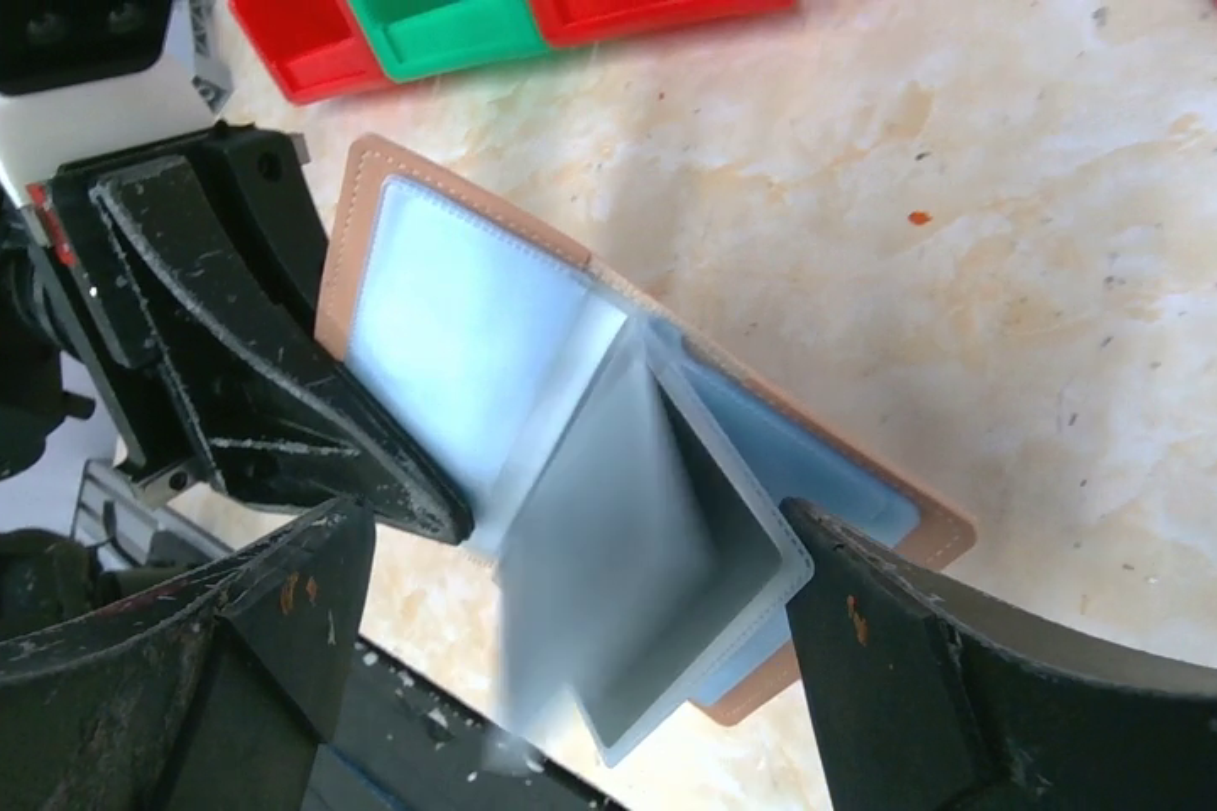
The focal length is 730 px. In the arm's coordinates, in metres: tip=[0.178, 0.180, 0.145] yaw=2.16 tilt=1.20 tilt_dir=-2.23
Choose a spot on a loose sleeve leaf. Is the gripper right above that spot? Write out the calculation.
Loose sleeve leaf: pixel (638, 592)
Going straight down, the gripper lands at: (590, 513)
Error right in the picture ≈ 0.017 m
Error up in the picture ≈ -0.016 m
Picture right, in the arm's axes = (cos(yaw), sin(yaw)) = (cos(2.16), sin(2.16)) = (-0.556, 0.831)
Picture up, in the arm's axes = (-sin(yaw), cos(yaw)) = (-0.831, -0.556)
Move = error right × picture right + error up × picture up = 0.017 × (-0.556, 0.831) + (-0.016) × (-0.831, -0.556) = (0.004, 0.023) m
Goal = tip + move = (0.178, 0.180) + (0.004, 0.023) = (0.182, 0.203) m
Length of the move = √(0.004² + 0.023²) = 0.023 m
Lined up (within 0.02 m)? 0.023 ≥ 0.02, so no
